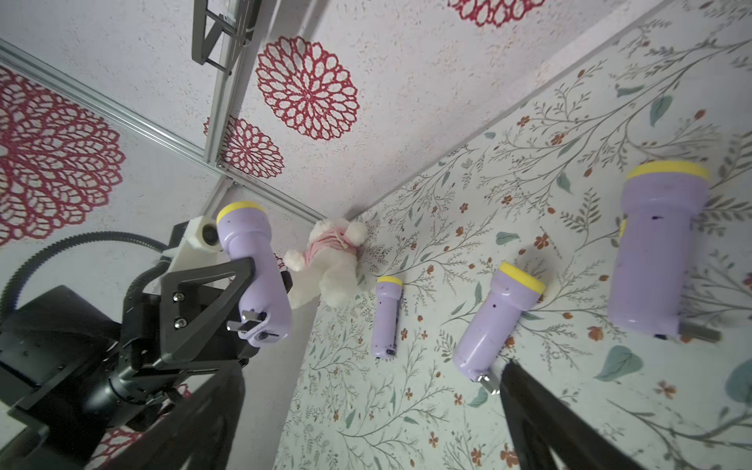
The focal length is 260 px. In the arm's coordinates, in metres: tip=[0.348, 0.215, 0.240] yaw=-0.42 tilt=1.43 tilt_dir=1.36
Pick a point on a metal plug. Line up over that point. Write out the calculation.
Metal plug: at (245, 320)
Spot straight below the gripper: (641, 465)
Gap right in the picture ≈ -0.110 m
Gap up in the picture ≈ 0.063 m
Picture right, in the arm's axes = (cos(yaw), sin(yaw)) = (cos(-0.42), sin(-0.42)) = (0.913, -0.408)
Picture up, in the arm's axes = (-sin(yaw), cos(yaw)) = (0.408, 0.913)
Move = gap right · picture right + gap up · picture up = -0.110 · (0.913, -0.408) + 0.063 · (0.408, 0.913) = (-0.075, 0.102) m
Goal = tip + move = (0.348, 0.215) + (-0.075, 0.102) = (0.273, 0.317) m
Distance to move = √((-0.075)² + 0.102²) = 0.127 m
Lined up already (within 0.02 m)? 0.127 ≥ 0.02, so no
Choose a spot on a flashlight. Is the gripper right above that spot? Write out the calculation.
Flashlight: at (269, 291)
Spot straight below the gripper: (641, 465)
Gap right in the picture ≈ -0.094 m
Gap up in the picture ≈ 0.081 m
Picture right, in the arm's axes = (cos(yaw), sin(yaw)) = (cos(-0.42), sin(-0.42)) = (0.913, -0.408)
Picture up, in the arm's axes = (-sin(yaw), cos(yaw)) = (0.408, 0.913)
Move = gap right · picture right + gap up · picture up = -0.094 · (0.913, -0.408) + 0.081 · (0.408, 0.913) = (-0.053, 0.112) m
Goal = tip + move = (0.348, 0.215) + (-0.053, 0.112) = (0.295, 0.327) m
Distance to move = √((-0.053)² + 0.112²) = 0.124 m
Lined up (within 0.02 m)? 0.124 ≥ 0.02, so no
